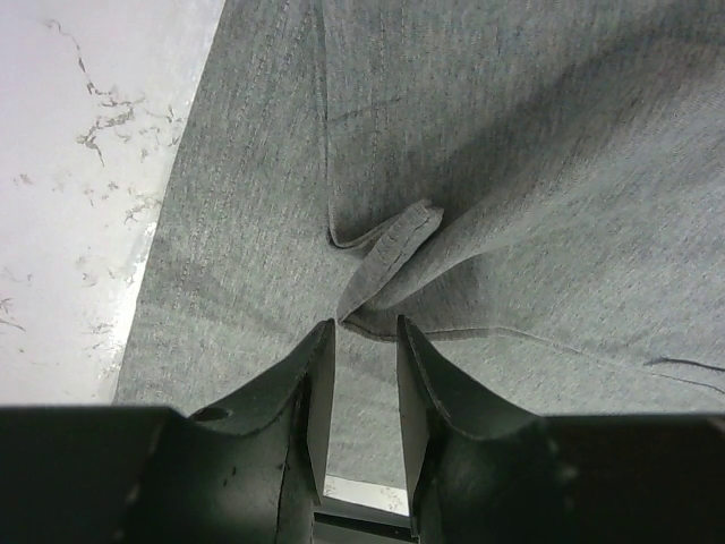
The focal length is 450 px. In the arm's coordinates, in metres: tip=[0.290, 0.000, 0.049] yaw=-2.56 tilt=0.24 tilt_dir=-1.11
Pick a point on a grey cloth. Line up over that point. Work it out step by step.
Grey cloth: at (492, 170)
Spot straight below the gripper: (363, 296)
Error right in the image ~ 0.045 m
Error up in the image ~ 0.042 m
Image right, in the arm's axes = (cos(yaw), sin(yaw)) = (cos(-2.56), sin(-2.56)) = (-0.836, -0.549)
Image up, in the arm's axes = (-sin(yaw), cos(yaw)) = (0.549, -0.836)
Move = error right * image right + error up * image up = 0.045 * (-0.836, -0.549) + 0.042 * (0.549, -0.836) = (-0.015, -0.060) m
Goal = tip + move = (0.290, 0.000) + (-0.015, -0.060) = (0.275, -0.060) m
Length of the move = sqrt((-0.015)**2 + (-0.060)**2) = 0.062 m
Lined up to begin with (within 0.02 m)? 0.062 >= 0.02, so no
